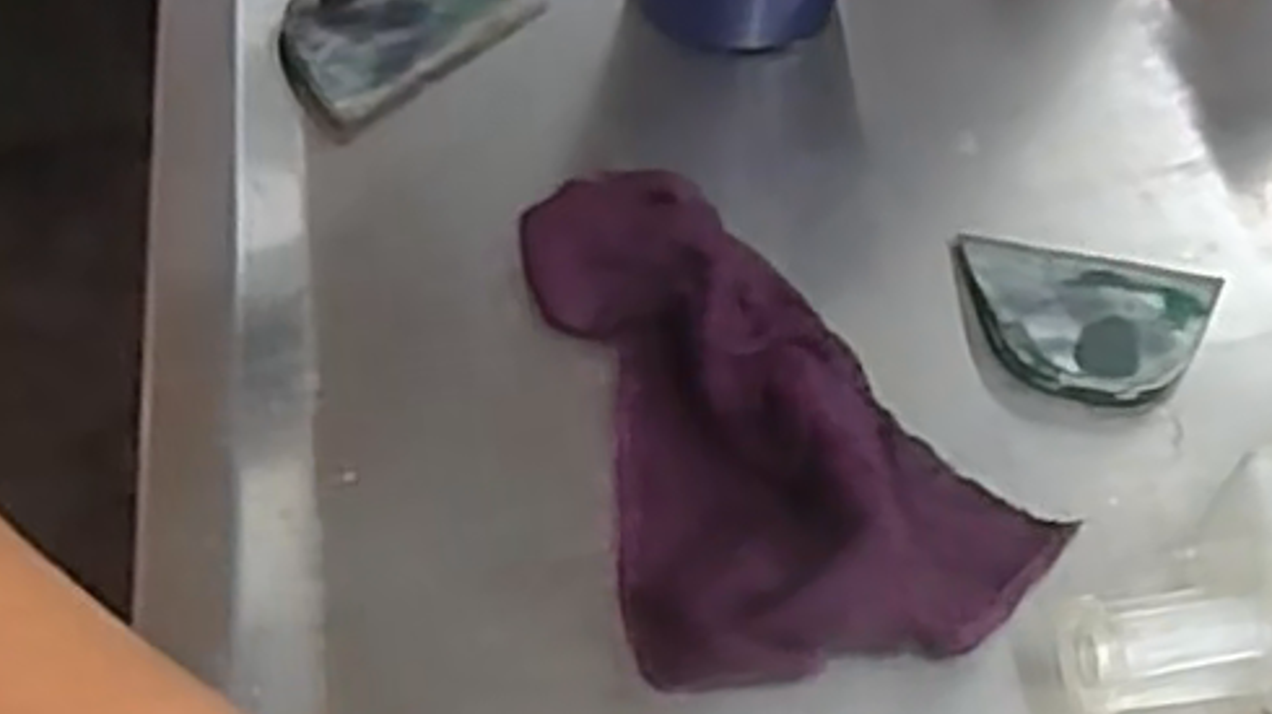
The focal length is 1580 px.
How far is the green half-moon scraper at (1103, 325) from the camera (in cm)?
48.9
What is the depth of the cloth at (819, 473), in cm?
44.4
